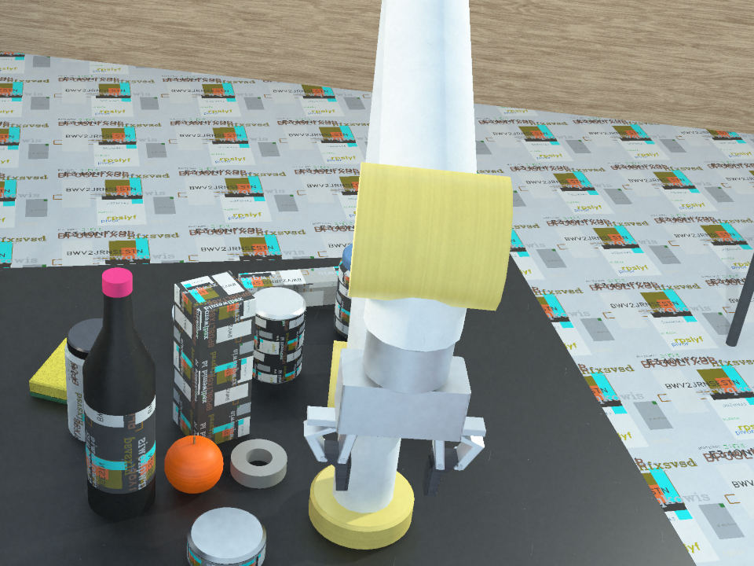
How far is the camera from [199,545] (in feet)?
4.12

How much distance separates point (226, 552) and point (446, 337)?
1.818 feet

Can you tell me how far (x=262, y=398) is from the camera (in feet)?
5.03

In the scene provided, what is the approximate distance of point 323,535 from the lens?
1.33 meters

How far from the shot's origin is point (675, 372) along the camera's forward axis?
9.437 feet

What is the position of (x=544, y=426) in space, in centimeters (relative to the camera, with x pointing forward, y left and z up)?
(154.1, -21.9, -18.8)

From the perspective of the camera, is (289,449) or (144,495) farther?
(289,449)

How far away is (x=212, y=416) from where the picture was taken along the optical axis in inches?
55.81

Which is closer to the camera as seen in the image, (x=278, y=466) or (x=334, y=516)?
(x=334, y=516)

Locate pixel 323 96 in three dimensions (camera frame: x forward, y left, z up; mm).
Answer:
(4073, 186, 645)

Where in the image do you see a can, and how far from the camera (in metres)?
(278, 335), 1.514 metres

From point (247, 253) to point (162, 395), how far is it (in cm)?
164.7

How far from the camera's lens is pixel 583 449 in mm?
1509

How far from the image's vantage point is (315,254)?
3.18 metres

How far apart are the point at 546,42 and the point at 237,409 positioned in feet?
9.39

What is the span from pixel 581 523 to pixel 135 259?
1917 mm

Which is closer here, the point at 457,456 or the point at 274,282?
the point at 457,456

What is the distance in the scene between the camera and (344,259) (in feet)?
5.29
